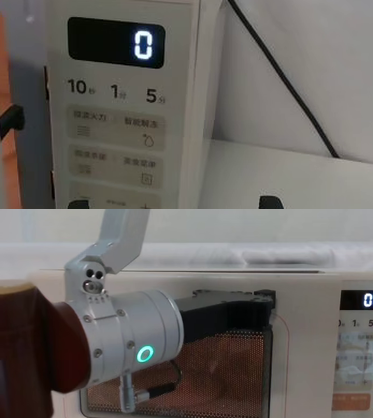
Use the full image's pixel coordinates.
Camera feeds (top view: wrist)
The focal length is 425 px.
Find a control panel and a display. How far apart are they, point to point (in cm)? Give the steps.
Control panel: at (119, 133), depth ~ 23.9 cm
Display: at (115, 40), depth ~ 21.9 cm
Gap across the image ~ 5.1 cm
Depth gap = 23.9 - 21.9 = 2.0 cm
Distance = sqrt(gap across the image**2 + depth gap**2) = sqrt(5.1**2 + 2.0**2) = 5.5 cm
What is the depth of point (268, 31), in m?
0.491
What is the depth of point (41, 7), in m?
0.223
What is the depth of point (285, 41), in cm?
49.0
